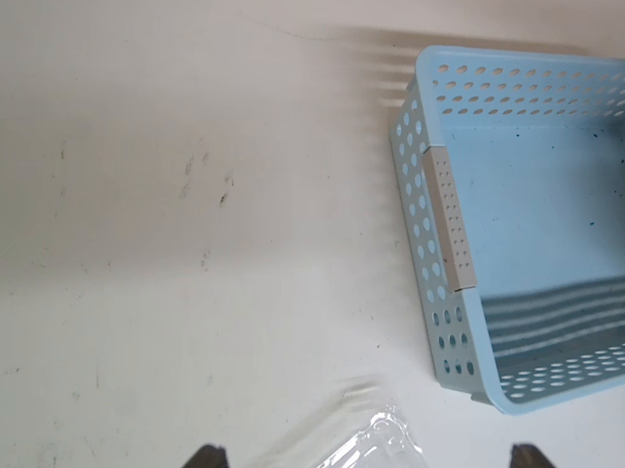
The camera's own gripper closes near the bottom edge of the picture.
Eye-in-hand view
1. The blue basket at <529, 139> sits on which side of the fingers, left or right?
Right
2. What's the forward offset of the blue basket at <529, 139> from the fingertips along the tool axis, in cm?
Around 31.0 centimetres
